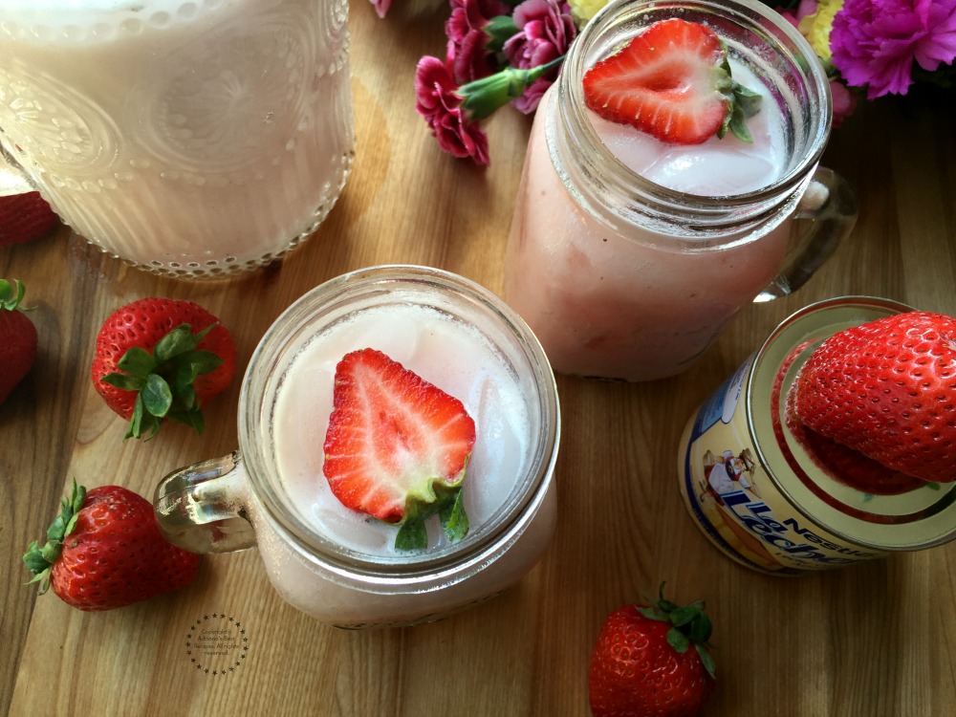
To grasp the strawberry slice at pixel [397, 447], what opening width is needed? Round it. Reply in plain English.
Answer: The width of the strawberry slice at pixel [397, 447] is 4 cm.
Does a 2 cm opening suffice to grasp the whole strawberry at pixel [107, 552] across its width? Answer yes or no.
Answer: no
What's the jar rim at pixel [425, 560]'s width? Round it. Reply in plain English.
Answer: Width-wise, the jar rim at pixel [425, 560] comes in at 7 cm.
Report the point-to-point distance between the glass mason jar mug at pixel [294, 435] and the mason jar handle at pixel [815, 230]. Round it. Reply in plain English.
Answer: The estimated distance from the mason jar handle at pixel [815, 230] to the glass mason jar mug at pixel [294, 435] is 16 cm.
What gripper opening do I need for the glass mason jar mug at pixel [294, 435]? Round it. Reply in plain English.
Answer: The physical width of the glass mason jar mug at pixel [294, 435] comes out to 10 cm.
